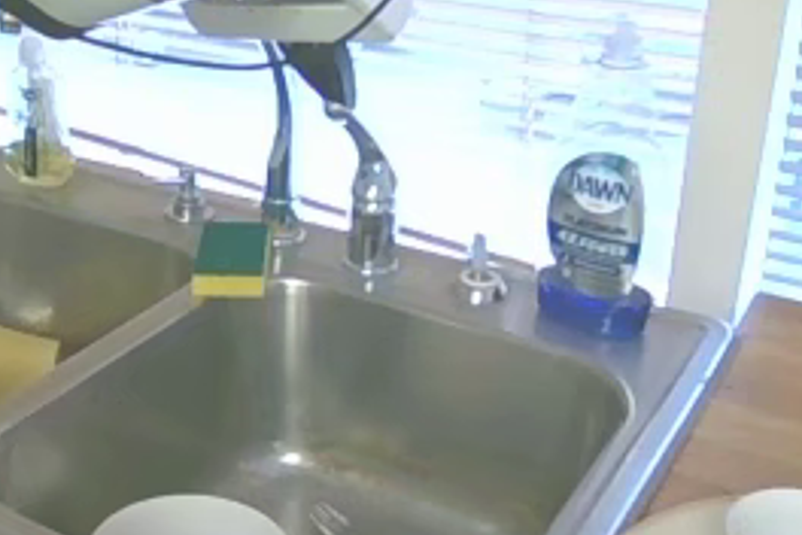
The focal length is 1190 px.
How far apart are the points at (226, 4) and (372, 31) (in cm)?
13.1
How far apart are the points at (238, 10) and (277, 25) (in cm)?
3.5
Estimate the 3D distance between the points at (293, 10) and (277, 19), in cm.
2.3
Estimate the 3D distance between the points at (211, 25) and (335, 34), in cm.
12.5
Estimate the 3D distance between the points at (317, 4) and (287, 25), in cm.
4.6
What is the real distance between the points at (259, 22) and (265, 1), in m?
0.026
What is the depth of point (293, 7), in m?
0.884
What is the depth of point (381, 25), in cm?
84.3
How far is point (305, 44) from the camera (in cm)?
92.9
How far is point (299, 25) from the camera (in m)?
0.899
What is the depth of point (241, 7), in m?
0.919
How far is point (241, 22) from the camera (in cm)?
93.7
